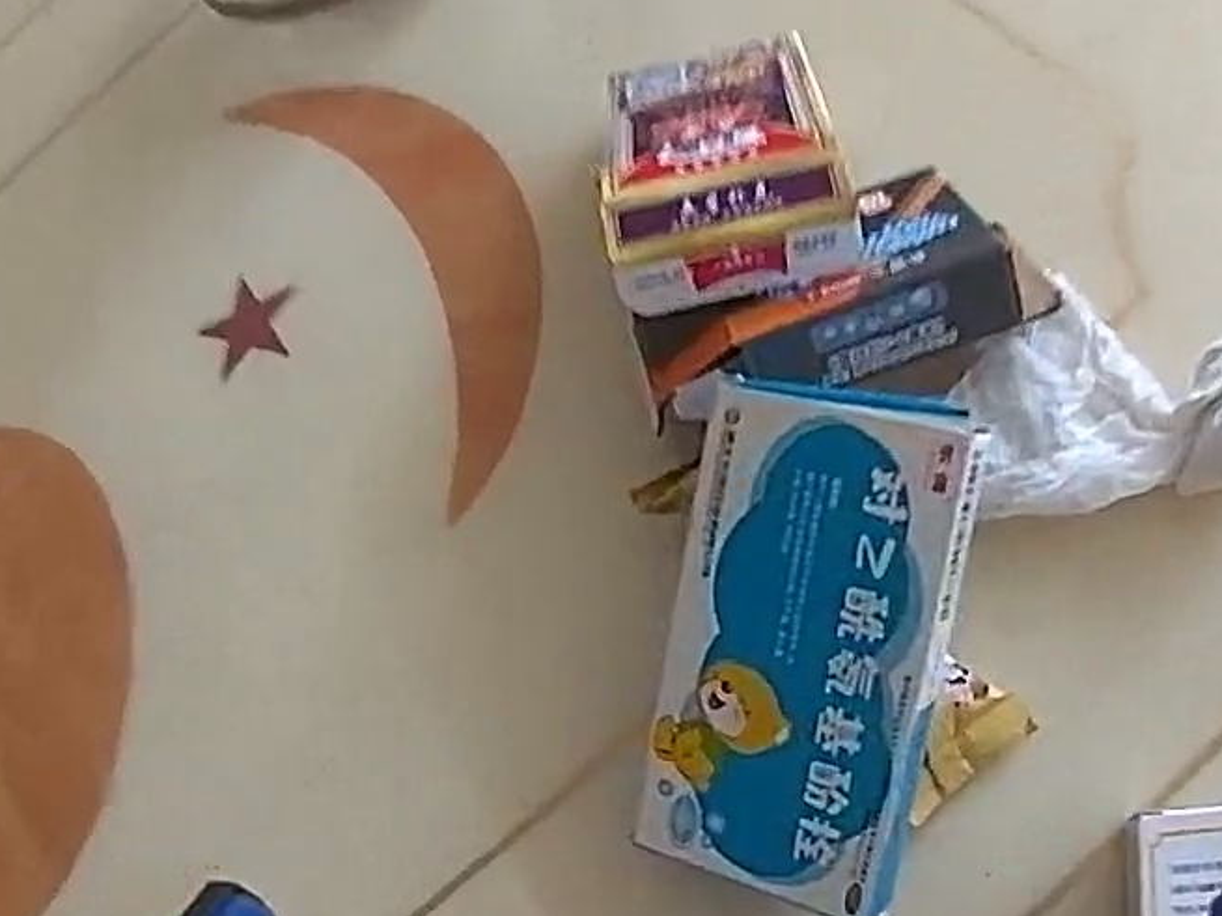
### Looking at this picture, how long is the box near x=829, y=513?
~11.0 centimeters

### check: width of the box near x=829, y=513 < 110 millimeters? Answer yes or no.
yes

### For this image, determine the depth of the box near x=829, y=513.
~23.9 centimeters

